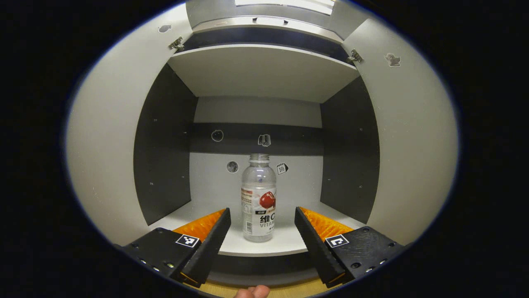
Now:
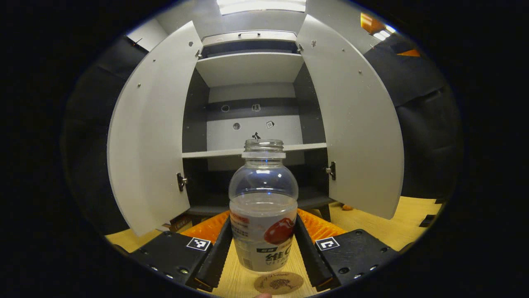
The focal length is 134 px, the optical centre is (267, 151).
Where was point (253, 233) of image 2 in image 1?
moved
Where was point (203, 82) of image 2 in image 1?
[185, 88]
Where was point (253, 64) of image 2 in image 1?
[273, 68]
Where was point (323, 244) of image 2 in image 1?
on the gripper
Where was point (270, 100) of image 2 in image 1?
[287, 129]
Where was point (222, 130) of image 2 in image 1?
[212, 169]
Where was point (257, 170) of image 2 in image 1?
moved
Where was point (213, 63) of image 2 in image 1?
[201, 60]
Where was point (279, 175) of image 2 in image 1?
moved
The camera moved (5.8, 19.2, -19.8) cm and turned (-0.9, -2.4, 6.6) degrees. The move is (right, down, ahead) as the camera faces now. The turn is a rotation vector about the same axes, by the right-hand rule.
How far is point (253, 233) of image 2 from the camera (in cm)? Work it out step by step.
Match in image 1: it moved, so can't triangulate
Depth ~ 8.3 cm
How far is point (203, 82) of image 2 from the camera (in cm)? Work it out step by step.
Match in image 1: (185, 88)
Lens distortion: too large to triangulate
Depth ~ 50.0 cm
